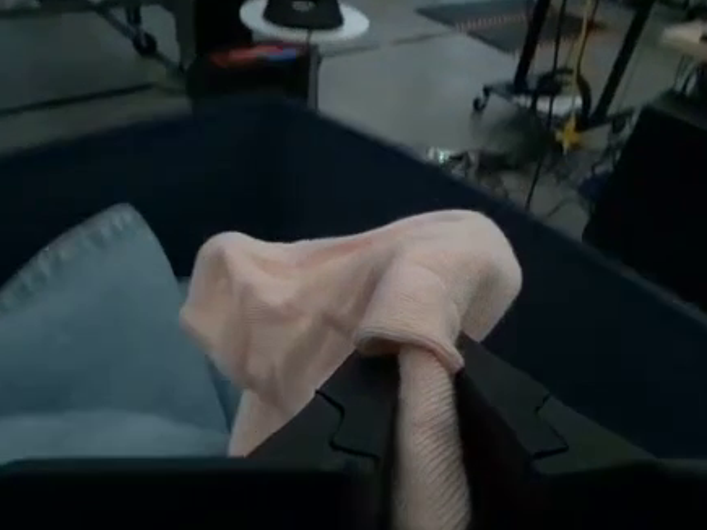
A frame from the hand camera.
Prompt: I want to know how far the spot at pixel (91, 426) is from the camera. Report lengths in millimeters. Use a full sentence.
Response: Seen from the camera, the spot at pixel (91, 426) lies at a depth of 162 mm.

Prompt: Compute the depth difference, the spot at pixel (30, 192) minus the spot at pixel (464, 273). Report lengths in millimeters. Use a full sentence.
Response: Depth-wise, the spot at pixel (30, 192) exceeds the spot at pixel (464, 273) by 126 mm.

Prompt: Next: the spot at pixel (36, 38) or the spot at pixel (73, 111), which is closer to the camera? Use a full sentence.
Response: In the comparison between the spot at pixel (36, 38) and the spot at pixel (73, 111), the closer to the camera is the spot at pixel (73, 111).

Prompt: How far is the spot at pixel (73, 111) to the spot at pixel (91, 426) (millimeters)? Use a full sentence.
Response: The straight-line distance between the spot at pixel (73, 111) and the spot at pixel (91, 426) is 2412 mm.

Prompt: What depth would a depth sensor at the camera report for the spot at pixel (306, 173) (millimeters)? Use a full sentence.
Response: The spot at pixel (306, 173) lies at roughly 298 mm from the camera.

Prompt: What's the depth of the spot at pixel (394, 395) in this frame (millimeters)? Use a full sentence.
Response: The camera sees the spot at pixel (394, 395) at a depth of 76 mm.

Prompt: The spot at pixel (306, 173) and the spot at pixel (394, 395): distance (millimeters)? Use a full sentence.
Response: In the real scene, the spot at pixel (306, 173) and the spot at pixel (394, 395) are separated by 235 mm, point to point.

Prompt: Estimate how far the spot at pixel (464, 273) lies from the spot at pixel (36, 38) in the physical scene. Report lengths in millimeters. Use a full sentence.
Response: Going straight from the spot at pixel (36, 38) to the spot at pixel (464, 273) covers 3352 mm.

